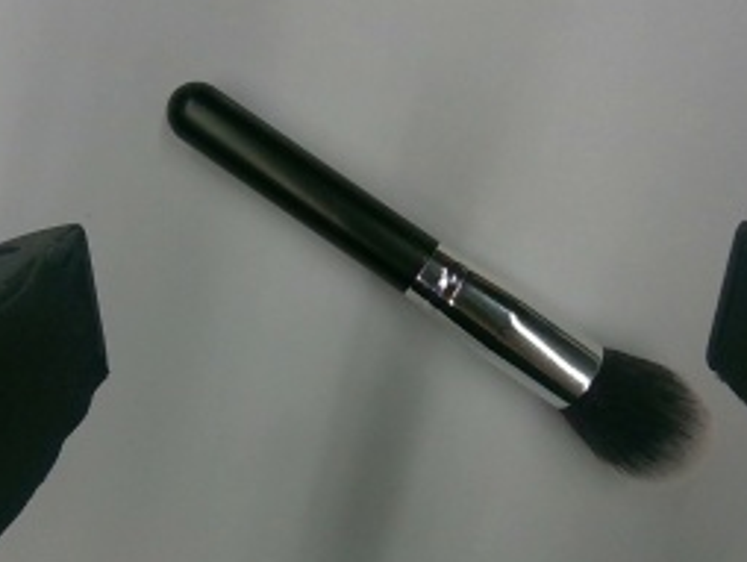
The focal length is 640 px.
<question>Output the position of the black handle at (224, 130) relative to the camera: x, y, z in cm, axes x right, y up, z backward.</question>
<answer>(-3.5, 3.6, -16.3)</answer>
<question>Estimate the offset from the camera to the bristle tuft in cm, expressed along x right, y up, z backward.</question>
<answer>(6.8, -3.7, -15.8)</answer>
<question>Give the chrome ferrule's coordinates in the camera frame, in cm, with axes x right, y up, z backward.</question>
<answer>(4.7, -2.2, -16.0)</answer>
